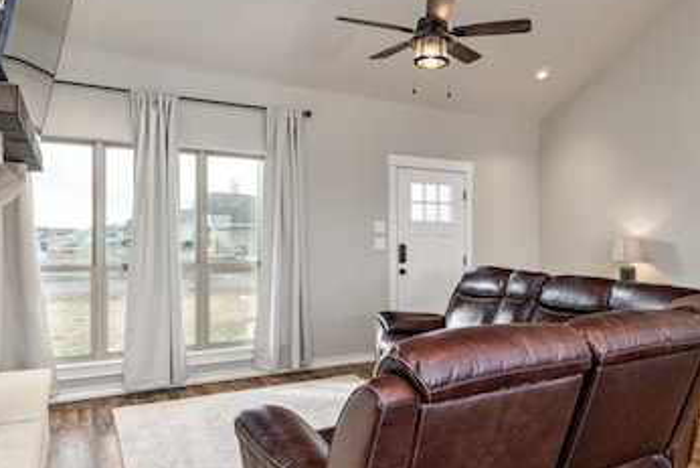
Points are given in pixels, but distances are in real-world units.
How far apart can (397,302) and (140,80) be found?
3.07m

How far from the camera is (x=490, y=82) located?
563 centimetres

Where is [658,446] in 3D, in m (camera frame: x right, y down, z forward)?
(1.18, 0.81, 1.97)

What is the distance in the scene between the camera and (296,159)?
509 centimetres

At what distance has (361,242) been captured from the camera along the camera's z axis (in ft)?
18.0

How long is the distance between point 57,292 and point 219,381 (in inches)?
56.4

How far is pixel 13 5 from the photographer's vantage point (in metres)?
1.77

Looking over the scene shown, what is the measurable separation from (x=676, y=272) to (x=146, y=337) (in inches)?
185

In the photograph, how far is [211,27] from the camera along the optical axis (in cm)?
446

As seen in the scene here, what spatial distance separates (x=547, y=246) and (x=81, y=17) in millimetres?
5097

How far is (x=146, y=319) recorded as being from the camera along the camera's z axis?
4.59 m

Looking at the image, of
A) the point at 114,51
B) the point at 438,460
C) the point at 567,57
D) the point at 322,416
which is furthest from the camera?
the point at 567,57

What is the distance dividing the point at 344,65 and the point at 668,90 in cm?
308

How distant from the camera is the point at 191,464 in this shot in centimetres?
314

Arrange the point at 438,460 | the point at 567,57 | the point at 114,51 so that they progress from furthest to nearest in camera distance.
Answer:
the point at 567,57 > the point at 114,51 > the point at 438,460

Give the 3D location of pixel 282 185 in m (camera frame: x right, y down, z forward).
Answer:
(-0.57, -0.43, 5.02)

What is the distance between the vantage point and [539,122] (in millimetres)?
6542

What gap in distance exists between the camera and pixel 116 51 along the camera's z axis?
4586 millimetres

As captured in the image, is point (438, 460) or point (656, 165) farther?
point (656, 165)

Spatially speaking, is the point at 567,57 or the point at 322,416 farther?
the point at 567,57

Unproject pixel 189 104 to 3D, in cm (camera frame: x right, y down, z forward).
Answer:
(-132, -108, 485)

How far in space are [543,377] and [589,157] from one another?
200 inches

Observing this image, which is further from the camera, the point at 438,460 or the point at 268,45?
the point at 268,45
